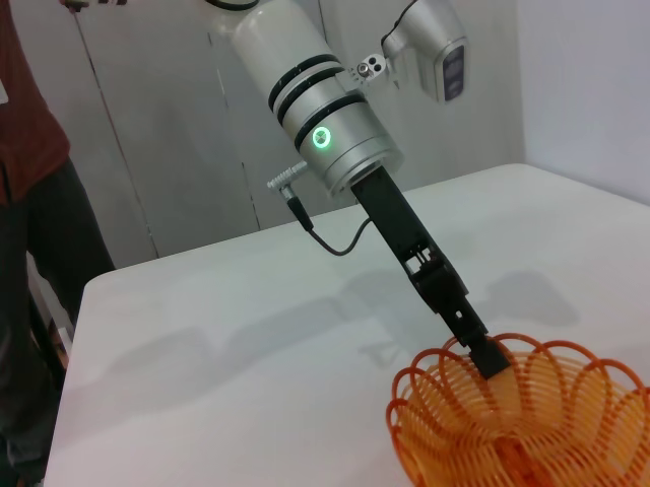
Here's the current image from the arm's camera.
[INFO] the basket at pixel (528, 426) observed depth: 1 foot
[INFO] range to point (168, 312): 2 feet
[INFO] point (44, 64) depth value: 7 feet
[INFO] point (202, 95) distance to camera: 7 feet
